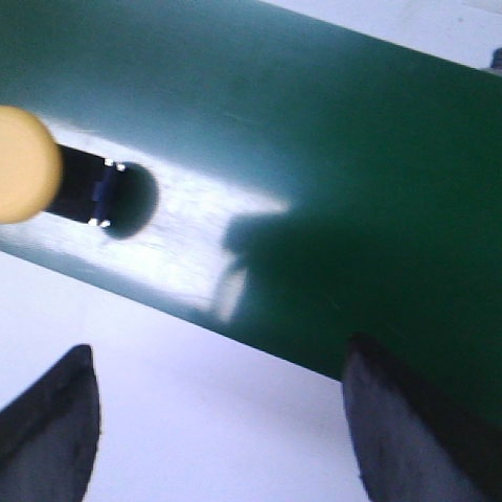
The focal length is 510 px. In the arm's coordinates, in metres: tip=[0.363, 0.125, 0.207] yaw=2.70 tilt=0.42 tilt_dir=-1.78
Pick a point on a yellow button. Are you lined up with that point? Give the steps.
Yellow button: at (3, 156)
Where the gripper would land: (253, 322)
Offset right in the image ≈ -0.071 m
Offset up in the image ≈ 0.061 m
Image right, in the arm's axes = (cos(yaw), sin(yaw)) = (cos(2.70), sin(2.70)) = (-0.904, 0.427)
Image up, in the arm's axes = (-sin(yaw), cos(yaw)) = (-0.427, -0.904)
Move = offset right * image right + offset up * image up = -0.071 * (-0.904, 0.427) + 0.061 * (-0.427, -0.904) = (0.038, -0.085) m
Target = tip + move = (0.363, 0.125) + (0.038, -0.085) = (0.401, 0.040) m
Distance to move = sqrt(0.038^2 + (-0.085)^2) = 0.093 m
Lined up (within 0.02 m)? 0.093 >= 0.02, so no
